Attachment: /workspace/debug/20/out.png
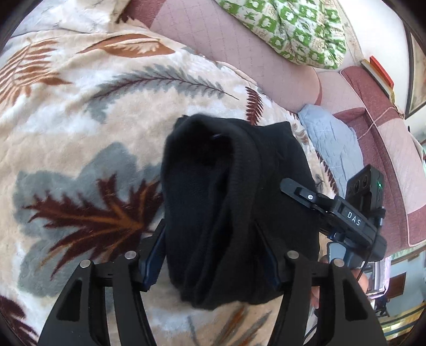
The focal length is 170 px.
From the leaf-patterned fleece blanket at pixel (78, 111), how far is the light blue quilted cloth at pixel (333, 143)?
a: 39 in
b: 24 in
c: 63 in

b

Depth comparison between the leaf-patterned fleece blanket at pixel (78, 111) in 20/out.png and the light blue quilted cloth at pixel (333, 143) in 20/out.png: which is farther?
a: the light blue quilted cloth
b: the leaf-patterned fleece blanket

a

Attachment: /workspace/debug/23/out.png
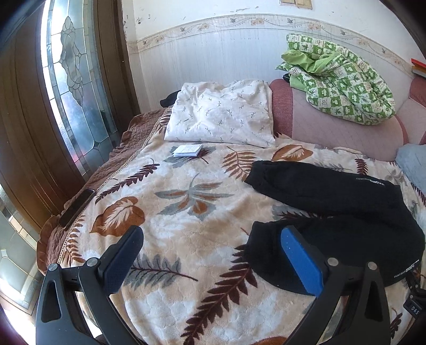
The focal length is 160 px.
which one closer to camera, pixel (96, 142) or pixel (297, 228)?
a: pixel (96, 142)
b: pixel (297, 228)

b

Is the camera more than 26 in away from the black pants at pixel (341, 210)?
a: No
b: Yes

a

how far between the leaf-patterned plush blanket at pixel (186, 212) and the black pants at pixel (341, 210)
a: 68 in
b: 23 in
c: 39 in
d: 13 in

d

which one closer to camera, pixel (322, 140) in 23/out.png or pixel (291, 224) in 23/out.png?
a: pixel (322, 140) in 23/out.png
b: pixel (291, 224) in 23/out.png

b

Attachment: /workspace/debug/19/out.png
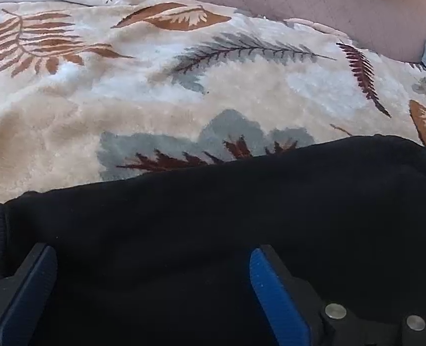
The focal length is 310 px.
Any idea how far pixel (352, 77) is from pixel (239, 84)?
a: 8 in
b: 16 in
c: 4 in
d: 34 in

a

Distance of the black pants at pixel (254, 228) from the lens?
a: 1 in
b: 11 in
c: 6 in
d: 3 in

c

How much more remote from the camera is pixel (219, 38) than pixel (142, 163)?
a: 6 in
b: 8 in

a

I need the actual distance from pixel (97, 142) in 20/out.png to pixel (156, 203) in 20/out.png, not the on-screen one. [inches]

3 in

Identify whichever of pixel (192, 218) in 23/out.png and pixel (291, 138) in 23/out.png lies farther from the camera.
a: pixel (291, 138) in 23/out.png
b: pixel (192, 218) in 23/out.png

a

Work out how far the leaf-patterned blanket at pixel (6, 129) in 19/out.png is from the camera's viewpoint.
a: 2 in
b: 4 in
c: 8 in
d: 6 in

d

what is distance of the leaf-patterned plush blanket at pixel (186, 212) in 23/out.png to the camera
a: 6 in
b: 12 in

b

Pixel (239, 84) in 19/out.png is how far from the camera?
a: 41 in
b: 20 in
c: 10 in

c

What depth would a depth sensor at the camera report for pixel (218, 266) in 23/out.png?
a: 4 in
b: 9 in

b

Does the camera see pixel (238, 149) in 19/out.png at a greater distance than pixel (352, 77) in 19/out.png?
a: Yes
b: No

b

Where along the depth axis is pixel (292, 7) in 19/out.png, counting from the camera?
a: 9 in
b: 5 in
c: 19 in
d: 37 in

c

